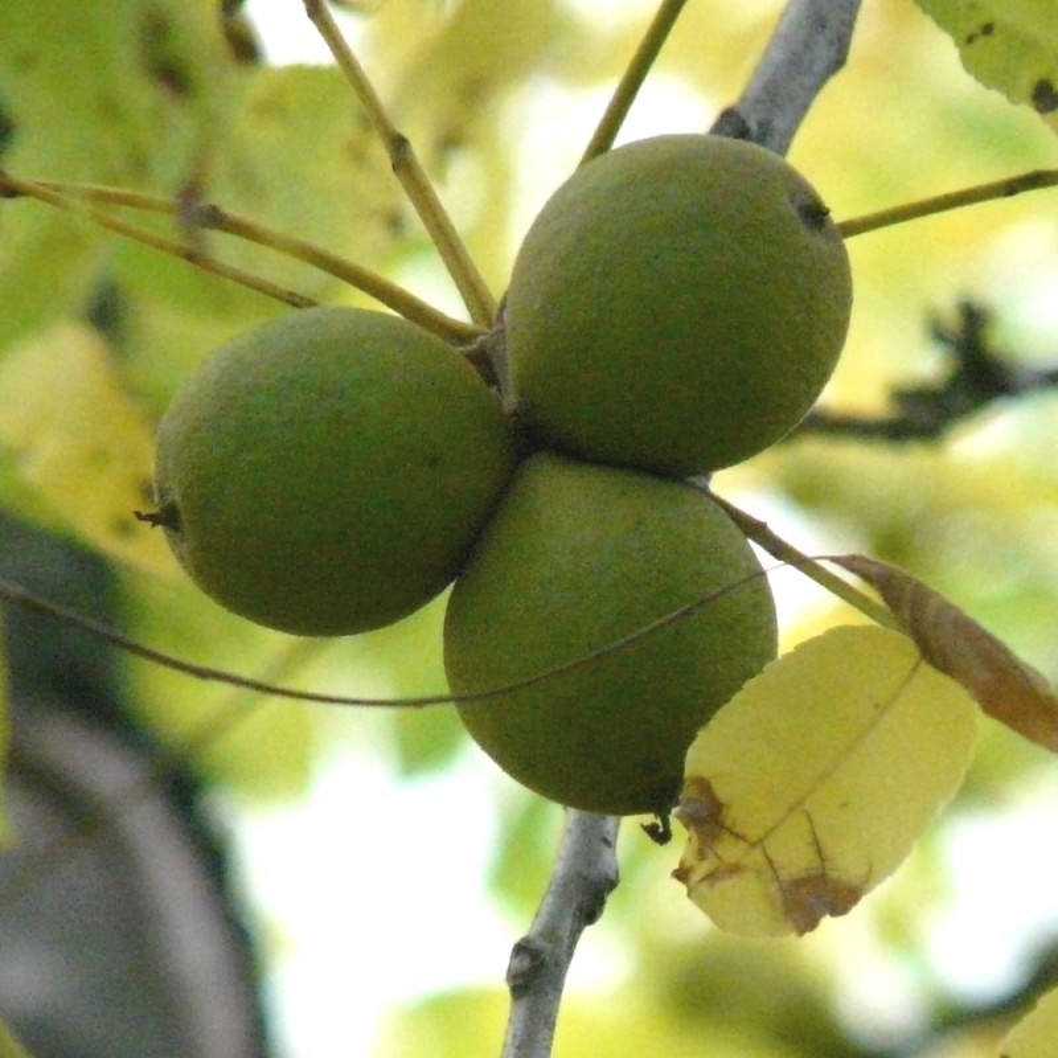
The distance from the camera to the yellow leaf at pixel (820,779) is 40.5 cm.
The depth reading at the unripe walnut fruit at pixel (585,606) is 41.6 cm.
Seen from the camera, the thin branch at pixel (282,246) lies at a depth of 45.3 cm.
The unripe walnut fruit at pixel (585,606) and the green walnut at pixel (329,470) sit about 4.2 cm from each other.
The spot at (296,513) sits 42.1 cm from the camera.
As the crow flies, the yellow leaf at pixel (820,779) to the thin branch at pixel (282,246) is 12.0 cm.
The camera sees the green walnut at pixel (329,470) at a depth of 42.2 cm.
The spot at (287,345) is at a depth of 42.7 cm.
